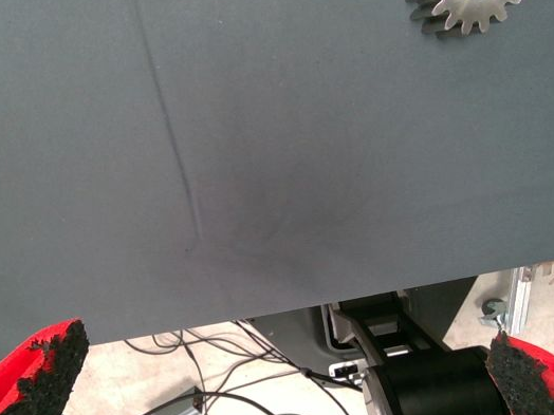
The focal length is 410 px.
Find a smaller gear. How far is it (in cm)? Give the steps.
Position in the image: (451, 10)
Opposite edges: (414, 11), (505, 11)
Size in the image = 505 − 414 = 91 px
Actual size ≈ 4.8 cm
Depth = focal length × actual size ÷ size in the image = 410 × 4.8 ÷ 91 = 21.6 cm
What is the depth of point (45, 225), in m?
0.27
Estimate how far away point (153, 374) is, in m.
1.42
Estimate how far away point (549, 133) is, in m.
0.26
